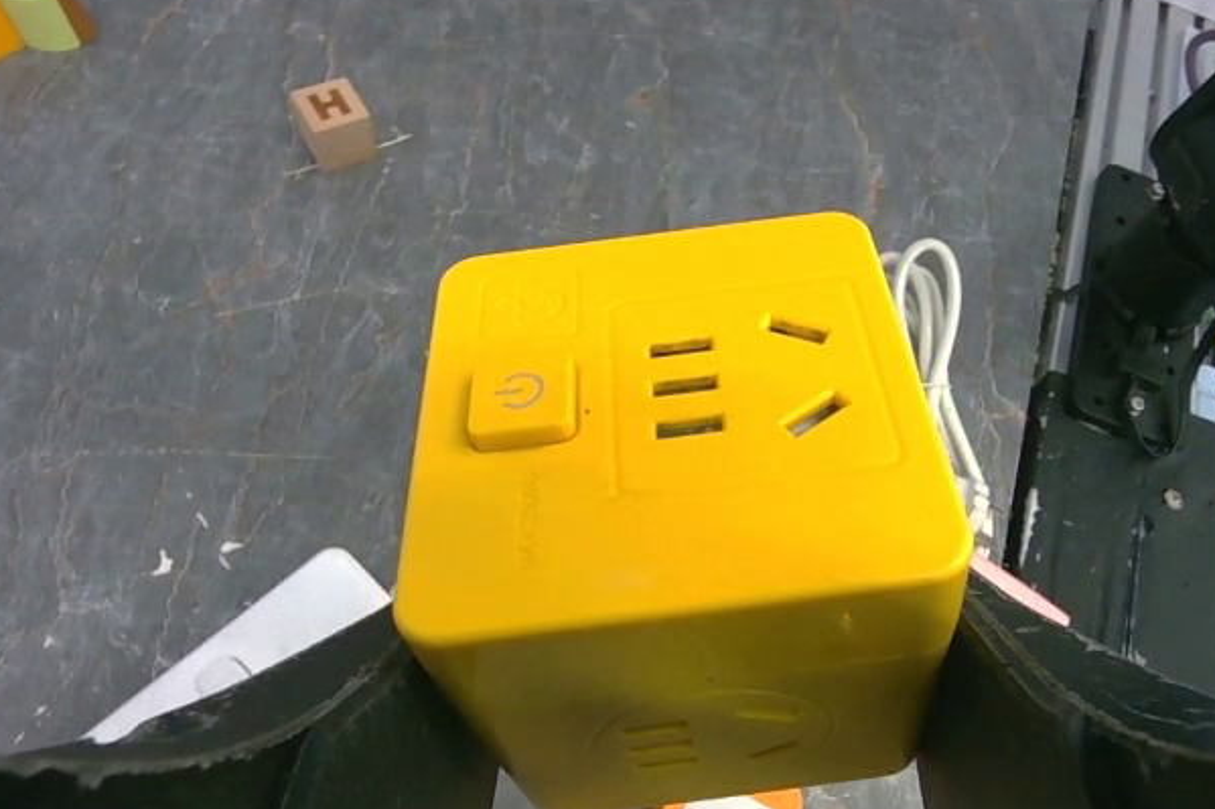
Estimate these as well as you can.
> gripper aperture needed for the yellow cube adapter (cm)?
roughly 5.8 centimetres
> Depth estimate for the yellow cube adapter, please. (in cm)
roughly 8.9 centimetres
